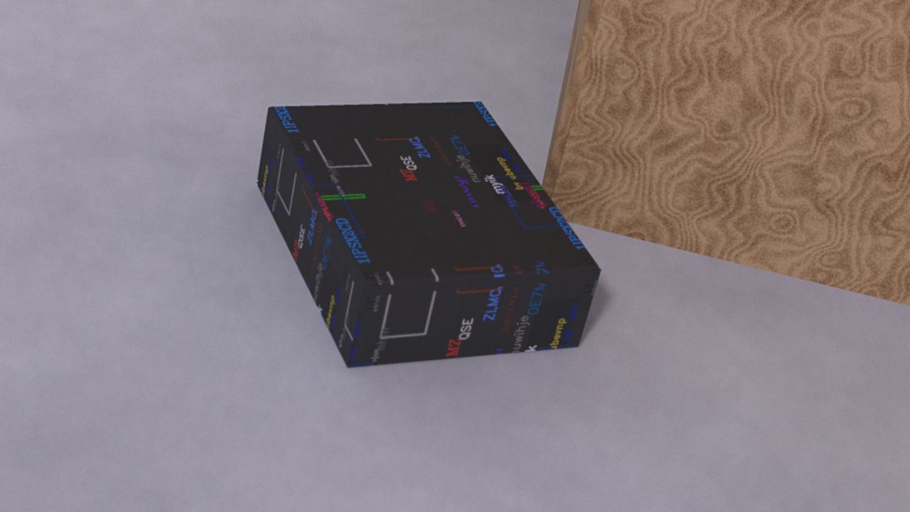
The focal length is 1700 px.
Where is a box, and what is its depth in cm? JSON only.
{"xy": [422, 232], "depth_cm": 47.4}
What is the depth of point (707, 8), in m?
0.503
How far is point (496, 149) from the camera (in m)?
0.519
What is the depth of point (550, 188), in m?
0.548
